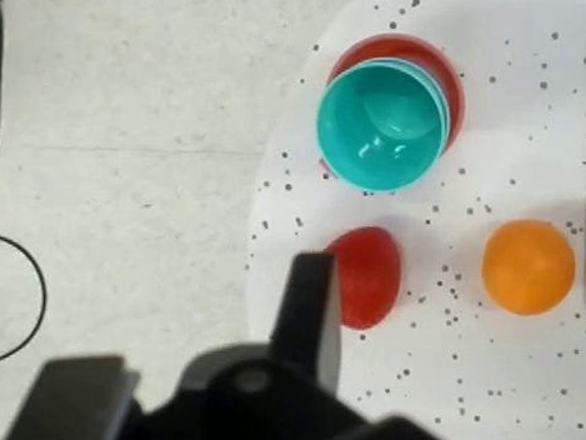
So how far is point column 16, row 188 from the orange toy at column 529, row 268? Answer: I get 87.5cm.
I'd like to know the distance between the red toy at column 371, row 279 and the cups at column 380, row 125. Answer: Straight line: 9.3cm.
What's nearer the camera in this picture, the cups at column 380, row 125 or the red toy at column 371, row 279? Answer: The cups sits closer.
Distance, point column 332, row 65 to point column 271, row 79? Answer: Close to 60.4cm.
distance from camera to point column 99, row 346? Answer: Around 117.4cm.
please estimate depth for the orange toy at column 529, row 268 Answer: I'd say 38.4cm.
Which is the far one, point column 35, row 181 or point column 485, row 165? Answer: point column 35, row 181
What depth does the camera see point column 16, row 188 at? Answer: Around 114.7cm.
